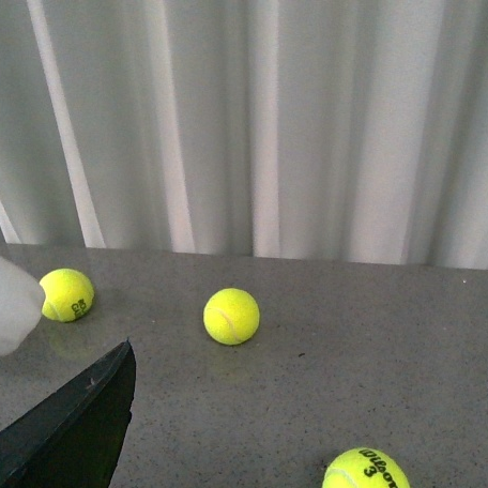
For this image, determine the depth of the yellow ball at pixel (364, 482). (Unit: mm) No need to be exact. Return JSON.
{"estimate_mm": 303}
How far apart sideways are the gripper tips and the yellow ball at pixel (364, 482), and in what direction? (Unit: mm) No need to be exact. Return JSON. Use signs: + is right.
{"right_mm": 58}
